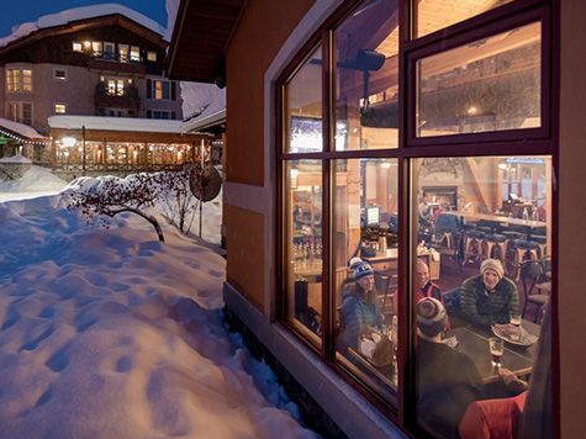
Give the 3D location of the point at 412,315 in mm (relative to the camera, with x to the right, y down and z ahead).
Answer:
(726, 584, 2962)

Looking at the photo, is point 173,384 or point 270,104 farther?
point 270,104

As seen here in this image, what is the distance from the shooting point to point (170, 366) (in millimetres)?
4372

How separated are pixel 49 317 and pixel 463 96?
525 cm

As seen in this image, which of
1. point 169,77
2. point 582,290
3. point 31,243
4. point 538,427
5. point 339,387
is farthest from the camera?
point 31,243

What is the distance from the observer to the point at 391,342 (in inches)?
157

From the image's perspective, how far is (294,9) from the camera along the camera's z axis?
14.1ft

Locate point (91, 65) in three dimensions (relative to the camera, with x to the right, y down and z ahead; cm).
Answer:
(-1641, -1254, 3726)

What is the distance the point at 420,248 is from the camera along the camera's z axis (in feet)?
11.0

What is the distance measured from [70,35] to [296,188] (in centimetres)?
3914

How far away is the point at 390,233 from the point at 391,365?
1.08 metres

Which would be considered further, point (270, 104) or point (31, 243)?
point (31, 243)

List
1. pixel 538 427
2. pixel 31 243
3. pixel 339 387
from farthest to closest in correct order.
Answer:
pixel 31 243
pixel 339 387
pixel 538 427

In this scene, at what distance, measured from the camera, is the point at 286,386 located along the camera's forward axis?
181 inches

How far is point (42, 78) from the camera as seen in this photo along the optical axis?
116ft

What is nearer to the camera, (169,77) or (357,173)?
(357,173)

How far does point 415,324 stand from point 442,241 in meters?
4.02

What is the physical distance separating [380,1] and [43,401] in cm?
395

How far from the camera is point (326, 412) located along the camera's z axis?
3741 millimetres

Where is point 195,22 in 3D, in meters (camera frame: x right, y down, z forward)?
(-1.28, -2.57, 6.08)

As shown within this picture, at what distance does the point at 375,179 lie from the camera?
4050mm

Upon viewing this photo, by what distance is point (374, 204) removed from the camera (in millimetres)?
4452

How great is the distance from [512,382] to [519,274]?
3058 mm
